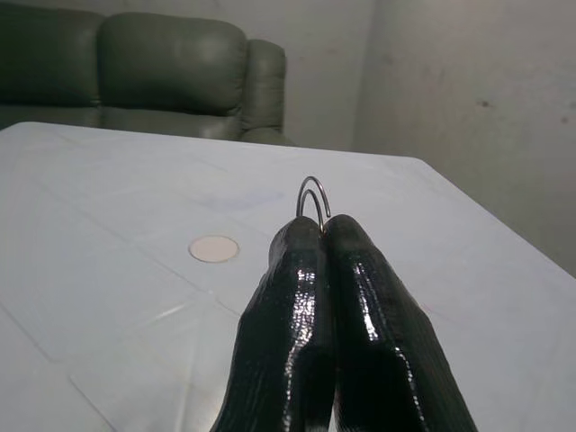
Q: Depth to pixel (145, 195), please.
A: 450 mm
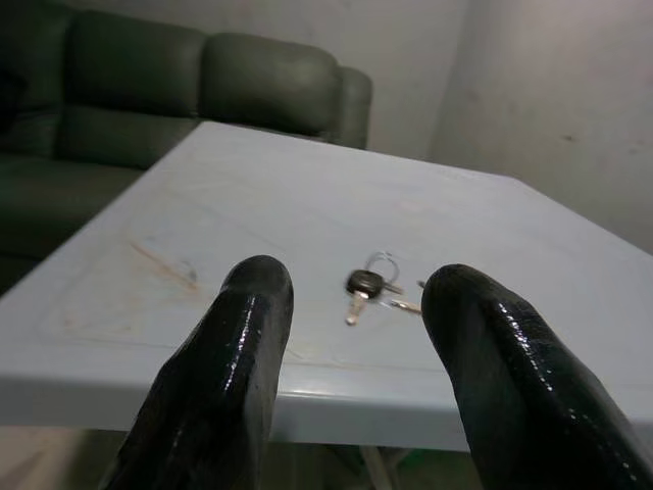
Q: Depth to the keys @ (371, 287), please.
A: 350 mm
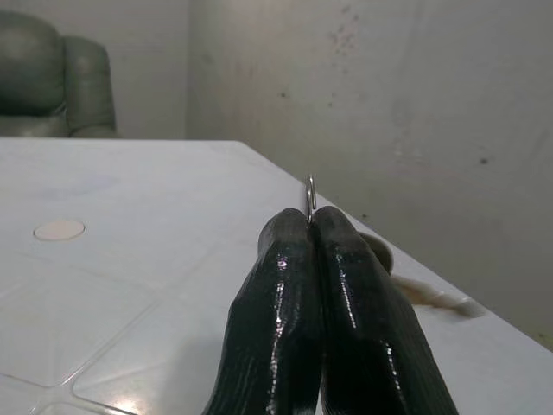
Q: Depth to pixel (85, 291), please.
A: 302 mm
